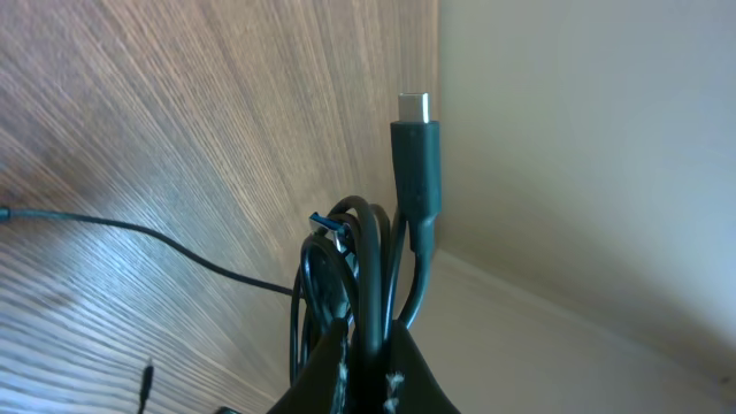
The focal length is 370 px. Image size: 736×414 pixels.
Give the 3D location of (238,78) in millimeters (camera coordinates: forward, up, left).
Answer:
(291, 101, 102)

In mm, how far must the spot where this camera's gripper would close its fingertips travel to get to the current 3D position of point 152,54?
233

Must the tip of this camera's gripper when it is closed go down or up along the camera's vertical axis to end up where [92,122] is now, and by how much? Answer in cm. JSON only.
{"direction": "up", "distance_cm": 8.5}

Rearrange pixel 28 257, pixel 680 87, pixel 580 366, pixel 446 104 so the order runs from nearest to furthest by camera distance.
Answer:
1. pixel 28 257
2. pixel 680 87
3. pixel 446 104
4. pixel 580 366

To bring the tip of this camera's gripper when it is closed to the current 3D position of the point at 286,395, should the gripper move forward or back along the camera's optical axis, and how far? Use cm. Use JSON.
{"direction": "back", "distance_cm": 3.6}

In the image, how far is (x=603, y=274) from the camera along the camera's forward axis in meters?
0.732

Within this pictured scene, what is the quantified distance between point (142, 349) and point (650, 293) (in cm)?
82.1

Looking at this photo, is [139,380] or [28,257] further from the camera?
[139,380]

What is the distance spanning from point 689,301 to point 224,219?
0.785 metres

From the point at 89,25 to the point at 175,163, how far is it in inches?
3.91

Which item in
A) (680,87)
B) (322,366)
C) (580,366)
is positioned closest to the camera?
(322,366)

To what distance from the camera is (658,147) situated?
1.610 ft

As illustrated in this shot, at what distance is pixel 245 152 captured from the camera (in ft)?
1.071

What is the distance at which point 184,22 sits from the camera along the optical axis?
242 mm

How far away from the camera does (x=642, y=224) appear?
594 millimetres

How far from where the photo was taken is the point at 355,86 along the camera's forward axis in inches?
16.63

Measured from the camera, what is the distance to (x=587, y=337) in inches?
33.16

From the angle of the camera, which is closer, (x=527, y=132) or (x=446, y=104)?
(x=527, y=132)

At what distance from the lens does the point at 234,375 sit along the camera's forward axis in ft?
1.445

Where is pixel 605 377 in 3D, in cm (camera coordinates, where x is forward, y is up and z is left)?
(78.6, -36.2, -50.5)

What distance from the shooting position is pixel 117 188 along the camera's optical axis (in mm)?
246

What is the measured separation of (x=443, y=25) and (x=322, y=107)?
26.7 cm

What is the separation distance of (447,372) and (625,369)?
0.376 metres

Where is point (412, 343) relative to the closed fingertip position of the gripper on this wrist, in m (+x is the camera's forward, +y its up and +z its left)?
(-0.016, 0.005, -0.010)

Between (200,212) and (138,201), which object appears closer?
(138,201)

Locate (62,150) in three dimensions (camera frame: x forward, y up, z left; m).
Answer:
(0.212, 0.033, 0.176)

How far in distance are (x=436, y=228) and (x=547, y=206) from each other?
12.44 inches
